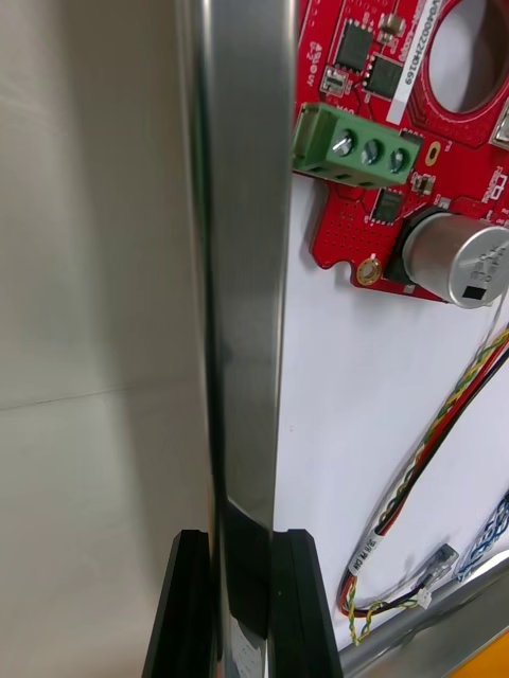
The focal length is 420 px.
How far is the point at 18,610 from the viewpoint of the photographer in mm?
144

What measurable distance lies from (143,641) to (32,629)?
0.05 meters

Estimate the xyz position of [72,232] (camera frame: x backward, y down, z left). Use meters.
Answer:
(-0.092, -0.024, 0.038)

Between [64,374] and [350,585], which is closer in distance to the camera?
[64,374]

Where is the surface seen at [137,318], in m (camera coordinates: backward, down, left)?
(-0.107, -0.005, 0.028)

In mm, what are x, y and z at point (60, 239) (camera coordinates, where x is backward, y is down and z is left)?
(-92, -22, 41)

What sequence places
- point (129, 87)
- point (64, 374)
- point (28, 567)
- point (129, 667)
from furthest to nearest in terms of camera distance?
point (129, 667), point (28, 567), point (64, 374), point (129, 87)

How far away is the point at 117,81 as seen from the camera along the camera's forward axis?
0.268 feet

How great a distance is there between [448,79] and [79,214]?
0.352 feet

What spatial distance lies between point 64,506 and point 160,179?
102mm

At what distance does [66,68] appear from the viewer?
0.08 metres

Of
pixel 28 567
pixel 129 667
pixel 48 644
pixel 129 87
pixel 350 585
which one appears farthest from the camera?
pixel 350 585

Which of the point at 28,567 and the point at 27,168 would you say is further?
the point at 28,567

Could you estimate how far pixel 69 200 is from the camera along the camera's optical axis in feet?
0.29

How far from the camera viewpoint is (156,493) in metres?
0.14

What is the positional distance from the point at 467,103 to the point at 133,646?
0.24 metres

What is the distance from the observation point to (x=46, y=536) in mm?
132

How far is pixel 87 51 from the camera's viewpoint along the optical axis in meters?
0.08

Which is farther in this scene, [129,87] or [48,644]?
[48,644]

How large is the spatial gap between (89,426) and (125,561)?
0.07 metres

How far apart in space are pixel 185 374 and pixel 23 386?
42mm

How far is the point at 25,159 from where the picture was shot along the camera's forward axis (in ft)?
0.27

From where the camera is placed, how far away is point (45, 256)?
0.304 ft
